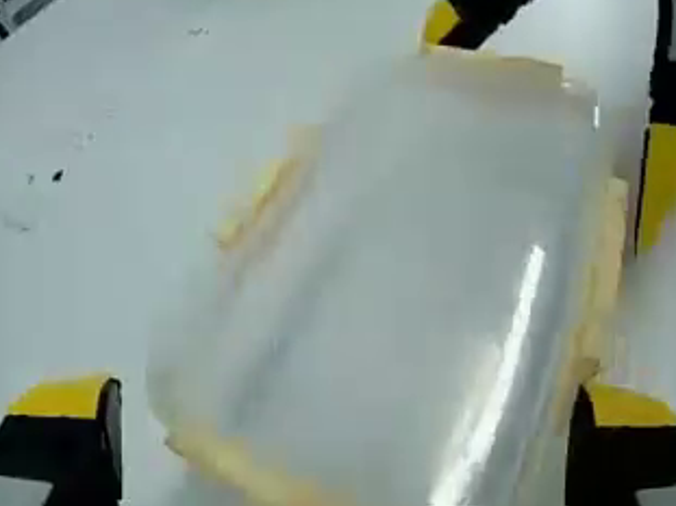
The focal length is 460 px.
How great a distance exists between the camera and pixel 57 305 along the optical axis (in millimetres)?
237

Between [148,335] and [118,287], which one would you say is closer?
[148,335]

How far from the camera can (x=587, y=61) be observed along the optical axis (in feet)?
0.91

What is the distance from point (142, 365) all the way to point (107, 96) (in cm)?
28.8

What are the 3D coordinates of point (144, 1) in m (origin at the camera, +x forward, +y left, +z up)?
(0.534, 0.278, 0.341)

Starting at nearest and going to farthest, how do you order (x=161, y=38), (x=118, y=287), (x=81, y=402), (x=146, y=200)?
(x=81, y=402) → (x=118, y=287) → (x=146, y=200) → (x=161, y=38)

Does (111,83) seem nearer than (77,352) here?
No

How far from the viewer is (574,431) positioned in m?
0.10

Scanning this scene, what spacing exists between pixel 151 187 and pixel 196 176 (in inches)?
1.33

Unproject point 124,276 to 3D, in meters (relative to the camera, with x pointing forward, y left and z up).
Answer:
(0.241, 0.119, -0.017)

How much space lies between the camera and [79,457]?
70mm

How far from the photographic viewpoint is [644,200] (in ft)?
0.45

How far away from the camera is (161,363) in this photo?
0.642ft

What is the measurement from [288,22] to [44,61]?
14.67 inches

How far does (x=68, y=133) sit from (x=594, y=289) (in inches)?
16.12

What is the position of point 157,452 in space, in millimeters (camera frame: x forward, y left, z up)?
(178, 78, -90)

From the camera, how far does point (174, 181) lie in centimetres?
28.1

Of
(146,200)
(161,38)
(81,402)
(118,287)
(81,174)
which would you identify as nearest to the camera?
(81,402)

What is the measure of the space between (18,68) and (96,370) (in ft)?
1.83

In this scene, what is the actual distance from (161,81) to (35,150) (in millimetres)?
138

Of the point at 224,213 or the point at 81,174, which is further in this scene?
the point at 81,174

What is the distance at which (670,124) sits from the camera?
123 mm

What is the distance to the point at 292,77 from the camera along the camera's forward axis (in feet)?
1.08
